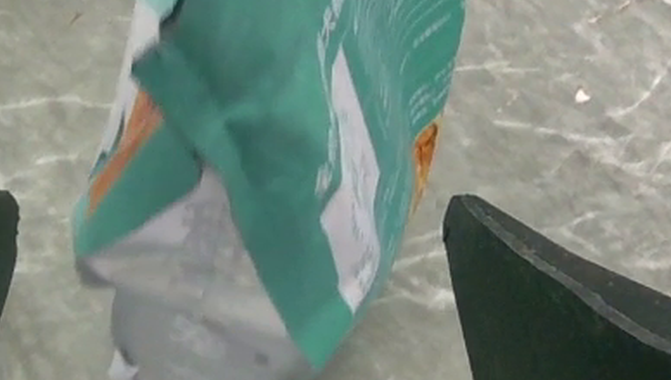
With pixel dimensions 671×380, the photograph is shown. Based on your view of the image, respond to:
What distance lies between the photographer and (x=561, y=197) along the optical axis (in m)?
0.515

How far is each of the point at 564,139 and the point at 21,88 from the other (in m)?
0.375

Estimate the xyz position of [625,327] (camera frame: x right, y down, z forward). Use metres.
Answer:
(0.031, 0.015, 0.086)

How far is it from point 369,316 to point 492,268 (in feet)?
1.157

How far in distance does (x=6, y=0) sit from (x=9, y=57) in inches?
1.94

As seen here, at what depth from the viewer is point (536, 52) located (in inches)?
21.81

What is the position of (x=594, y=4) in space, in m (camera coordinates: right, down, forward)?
(0.193, -0.141, 0.576)

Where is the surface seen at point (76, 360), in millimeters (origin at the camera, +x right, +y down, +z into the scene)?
(-153, 100, 438)

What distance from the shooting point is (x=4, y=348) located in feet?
1.429

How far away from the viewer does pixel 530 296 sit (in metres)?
0.107

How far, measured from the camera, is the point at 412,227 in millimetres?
495

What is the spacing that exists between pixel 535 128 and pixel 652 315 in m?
0.454

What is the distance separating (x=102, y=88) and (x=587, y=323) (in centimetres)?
46.0

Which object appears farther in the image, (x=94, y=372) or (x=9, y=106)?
(x=9, y=106)

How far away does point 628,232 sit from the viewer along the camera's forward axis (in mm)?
512

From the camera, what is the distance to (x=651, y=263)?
0.506m

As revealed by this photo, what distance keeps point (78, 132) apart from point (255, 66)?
0.377 m

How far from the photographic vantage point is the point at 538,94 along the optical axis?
542 mm

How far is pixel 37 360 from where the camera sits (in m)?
0.435
